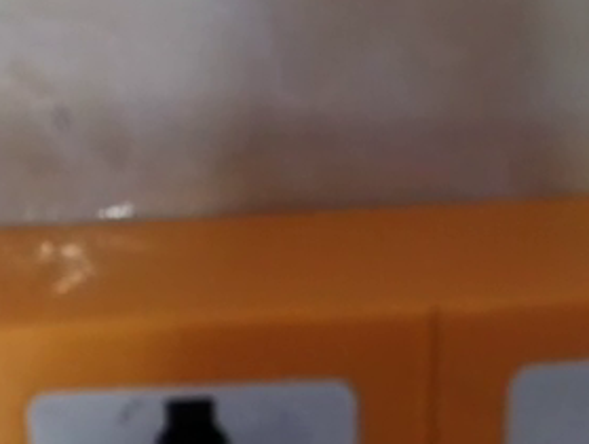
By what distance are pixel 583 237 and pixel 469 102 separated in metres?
0.022

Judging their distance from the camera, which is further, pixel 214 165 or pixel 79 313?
pixel 214 165

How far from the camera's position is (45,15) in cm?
12.5

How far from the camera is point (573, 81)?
0.133 m

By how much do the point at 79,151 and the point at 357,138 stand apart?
0.034m

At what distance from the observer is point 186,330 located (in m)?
0.106

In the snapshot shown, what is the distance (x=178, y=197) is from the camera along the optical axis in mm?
133

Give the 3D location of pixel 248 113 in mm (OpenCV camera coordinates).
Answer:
(-6, -13, 131)

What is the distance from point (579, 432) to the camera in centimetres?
11.2

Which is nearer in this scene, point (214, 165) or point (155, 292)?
point (155, 292)

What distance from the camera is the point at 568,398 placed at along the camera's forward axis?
0.111 m

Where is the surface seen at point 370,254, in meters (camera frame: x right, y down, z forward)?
(0.008, 0.004, 0.120)

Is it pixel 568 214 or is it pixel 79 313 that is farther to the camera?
pixel 568 214

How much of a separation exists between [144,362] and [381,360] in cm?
2.3

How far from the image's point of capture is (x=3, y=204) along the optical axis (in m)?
0.132

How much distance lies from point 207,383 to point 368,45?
47mm

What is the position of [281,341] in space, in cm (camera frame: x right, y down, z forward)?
(-0.1, 1.2, 10.7)

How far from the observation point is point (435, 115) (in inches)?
5.23

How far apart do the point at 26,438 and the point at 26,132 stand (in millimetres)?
40

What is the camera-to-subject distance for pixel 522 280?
4.41 inches
